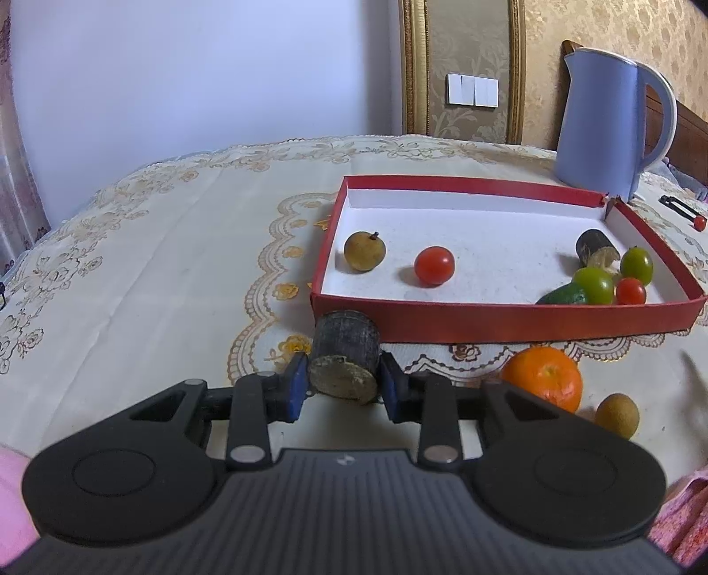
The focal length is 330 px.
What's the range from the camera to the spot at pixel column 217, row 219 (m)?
It's about 0.329 meters away.

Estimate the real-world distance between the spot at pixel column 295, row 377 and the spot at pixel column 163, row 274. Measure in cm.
They're about 19.8 centimeters apart.

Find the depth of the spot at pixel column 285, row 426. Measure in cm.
I'd say 14.1 centimeters.

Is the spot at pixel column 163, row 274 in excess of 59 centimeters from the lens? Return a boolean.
false

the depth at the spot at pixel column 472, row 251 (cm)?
Depth: 25.2 centimeters.

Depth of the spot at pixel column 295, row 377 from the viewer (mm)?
It's about 111 millimeters away.

